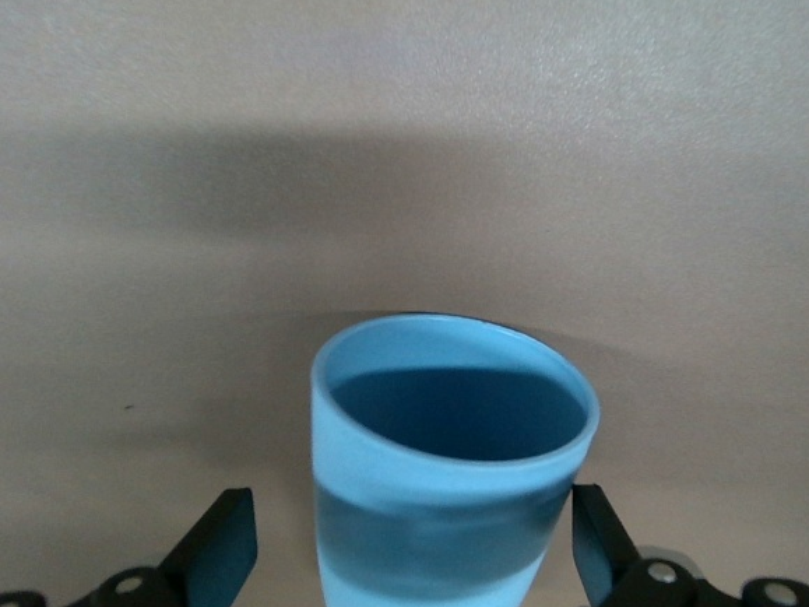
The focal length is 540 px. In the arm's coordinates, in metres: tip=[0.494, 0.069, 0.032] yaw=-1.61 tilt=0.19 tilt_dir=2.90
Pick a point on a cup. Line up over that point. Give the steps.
Cup: pixel (450, 483)
Where the gripper would land: (415, 498)
Error right in the image: about 0.012 m
Error up in the image: about 0.027 m
Image right, in the arm's axes = (cos(yaw), sin(yaw)) = (cos(-1.61), sin(-1.61)) = (-0.039, -0.999)
Image up, in the arm's axes = (-sin(yaw), cos(yaw)) = (0.999, -0.039)
Move = error right * image right + error up * image up = 0.012 * (-0.039, -0.999) + 0.027 * (0.999, -0.039) = (0.027, -0.013) m
Goal = tip + move = (0.494, 0.069) + (0.027, -0.013) = (0.521, 0.056) m
Length of the move = sqrt(0.027^2 + (-0.013)^2) = 0.030 m
Already lined up (within 0.02 m)? 0.030 >= 0.02, so no
